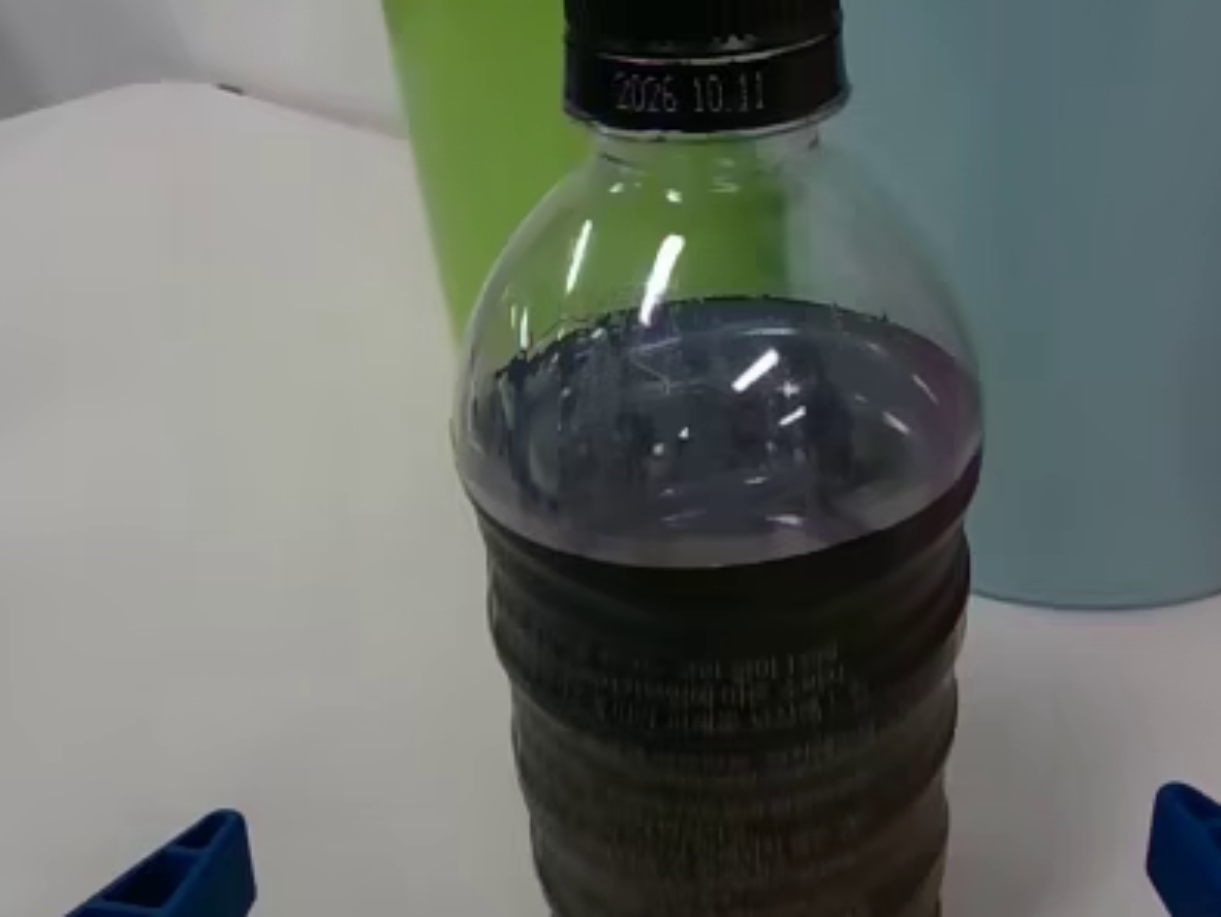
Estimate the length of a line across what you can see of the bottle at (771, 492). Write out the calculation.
Actual size ~ 6.1 cm
Opposite edges: (469, 492), (971, 492)
Apparent size = 971 - 469 = 502 px
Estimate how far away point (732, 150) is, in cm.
13.2
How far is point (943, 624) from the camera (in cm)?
15.9
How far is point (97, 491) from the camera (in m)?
0.378
